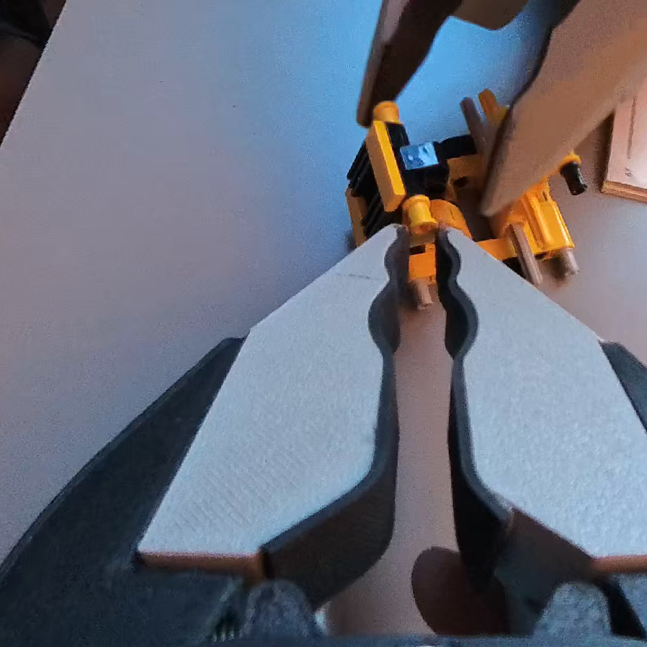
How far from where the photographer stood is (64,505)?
7.8 centimetres

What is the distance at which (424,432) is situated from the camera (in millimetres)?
163

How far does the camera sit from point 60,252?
0.194 meters

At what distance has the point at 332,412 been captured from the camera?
8.4cm

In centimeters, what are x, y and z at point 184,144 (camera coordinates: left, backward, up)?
(4.4, -20.6, 6.2)

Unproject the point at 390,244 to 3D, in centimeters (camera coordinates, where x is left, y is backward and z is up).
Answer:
(-1.6, -12.1, 1.7)

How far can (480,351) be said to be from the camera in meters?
0.091

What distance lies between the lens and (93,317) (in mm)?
185

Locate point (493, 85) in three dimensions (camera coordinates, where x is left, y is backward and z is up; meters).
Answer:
(-0.066, -0.205, 0.090)

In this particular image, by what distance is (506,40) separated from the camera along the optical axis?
21.3 centimetres

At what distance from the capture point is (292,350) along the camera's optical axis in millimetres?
96

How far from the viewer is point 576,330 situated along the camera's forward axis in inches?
3.66
